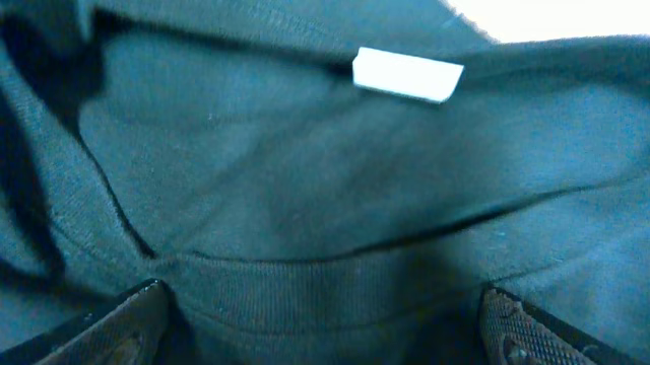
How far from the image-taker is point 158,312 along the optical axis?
0.092m

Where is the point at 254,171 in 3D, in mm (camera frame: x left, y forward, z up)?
(26, 119, 4)

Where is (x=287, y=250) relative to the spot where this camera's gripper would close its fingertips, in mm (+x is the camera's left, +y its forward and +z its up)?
(12, 20, 10)

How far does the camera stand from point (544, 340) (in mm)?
69

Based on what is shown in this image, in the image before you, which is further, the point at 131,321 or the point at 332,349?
the point at 332,349

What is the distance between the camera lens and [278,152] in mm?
119

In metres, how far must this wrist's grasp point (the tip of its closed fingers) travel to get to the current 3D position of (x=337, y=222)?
0.029

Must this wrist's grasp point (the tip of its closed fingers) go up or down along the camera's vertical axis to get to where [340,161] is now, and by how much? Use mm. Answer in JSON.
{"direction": "up", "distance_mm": 41}

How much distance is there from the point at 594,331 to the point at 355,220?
79mm

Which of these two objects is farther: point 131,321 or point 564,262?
point 564,262

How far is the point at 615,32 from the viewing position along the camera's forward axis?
14.3 centimetres

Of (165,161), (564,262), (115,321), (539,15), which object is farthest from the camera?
(539,15)

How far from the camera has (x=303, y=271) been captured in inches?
4.35

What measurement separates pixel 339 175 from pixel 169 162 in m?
0.065

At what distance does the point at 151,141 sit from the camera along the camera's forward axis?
0.127 meters

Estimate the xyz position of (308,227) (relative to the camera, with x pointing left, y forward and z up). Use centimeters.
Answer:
(0.6, 11.5, -1.5)

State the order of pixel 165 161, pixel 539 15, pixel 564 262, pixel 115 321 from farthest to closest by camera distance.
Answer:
pixel 539 15 → pixel 165 161 → pixel 564 262 → pixel 115 321

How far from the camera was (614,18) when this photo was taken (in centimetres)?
14.3

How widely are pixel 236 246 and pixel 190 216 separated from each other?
0.067ft

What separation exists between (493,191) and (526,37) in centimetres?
8.0

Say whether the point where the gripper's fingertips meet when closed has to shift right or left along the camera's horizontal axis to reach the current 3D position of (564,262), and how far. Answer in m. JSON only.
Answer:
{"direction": "right", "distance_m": 0.076}

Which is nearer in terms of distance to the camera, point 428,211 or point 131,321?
point 131,321

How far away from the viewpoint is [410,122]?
0.122 metres

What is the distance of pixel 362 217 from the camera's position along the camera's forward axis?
0.116 meters

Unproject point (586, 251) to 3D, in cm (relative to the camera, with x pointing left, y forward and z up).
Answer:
(-8.3, 10.4, -2.2)

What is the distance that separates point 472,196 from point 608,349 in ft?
0.198
